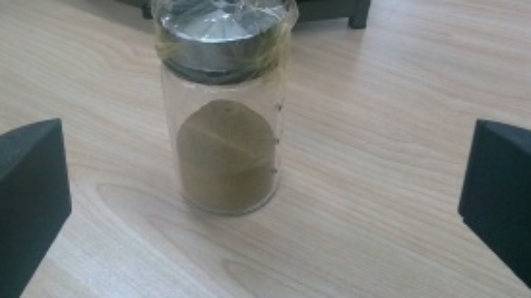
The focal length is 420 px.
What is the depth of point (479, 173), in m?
0.093
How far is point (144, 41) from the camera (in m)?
0.413
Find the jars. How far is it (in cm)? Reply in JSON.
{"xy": [227, 146], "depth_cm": 21.1}
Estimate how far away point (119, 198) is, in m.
0.258
